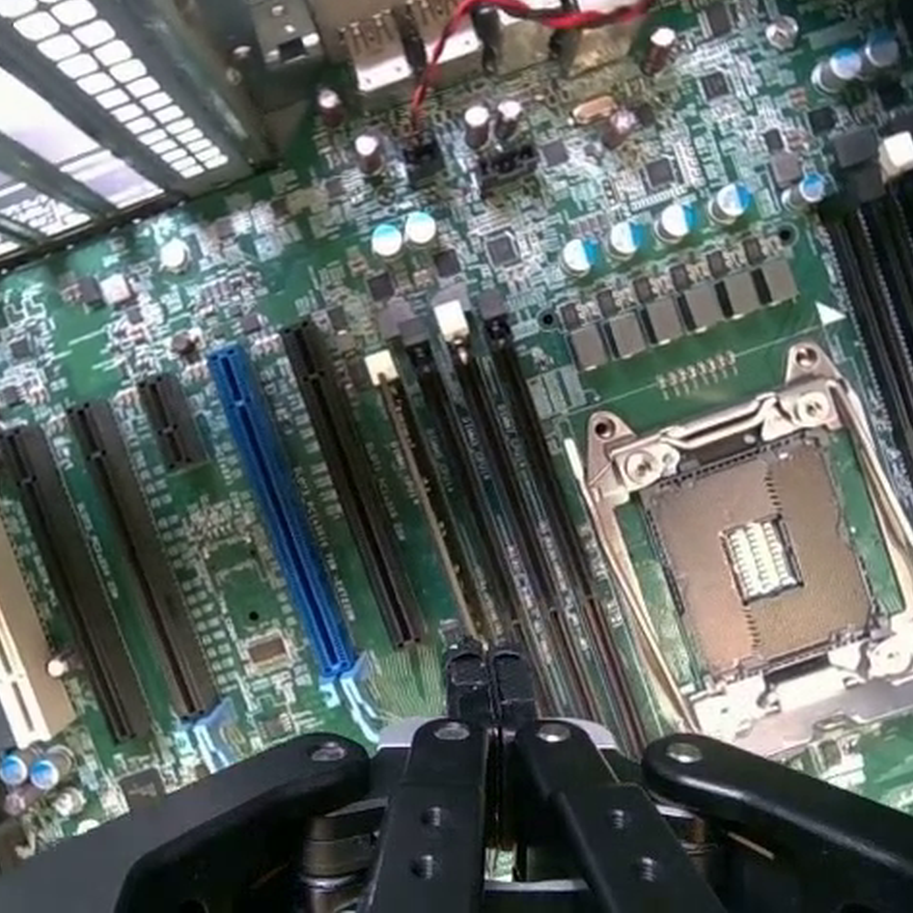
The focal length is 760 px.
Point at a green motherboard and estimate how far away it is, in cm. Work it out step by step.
Pixel: (120, 313)
Edge pixels: (338, 127), (606, 722)
Size in pixels = √((606 - 338)² + (722 - 127)²) = 653 px
Actual size ≈ 17.6 cm
Depth = focal length × actual size / size in pixels = 760 × 17.6 / 653 = 20.5 cm
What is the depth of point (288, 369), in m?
0.21
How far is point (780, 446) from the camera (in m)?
0.20
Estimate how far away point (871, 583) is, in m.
0.20
